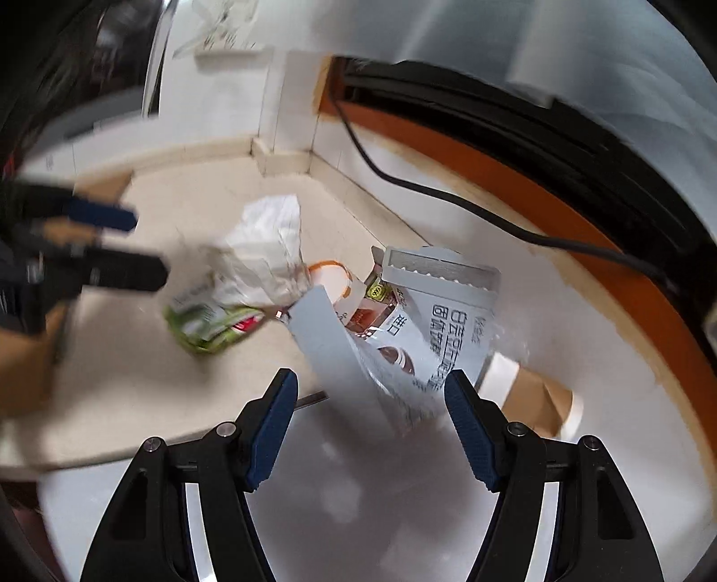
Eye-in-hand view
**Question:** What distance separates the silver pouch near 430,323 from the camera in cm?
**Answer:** 20.2

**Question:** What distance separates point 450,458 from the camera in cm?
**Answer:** 16.9

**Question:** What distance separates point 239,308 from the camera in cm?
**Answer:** 18.9

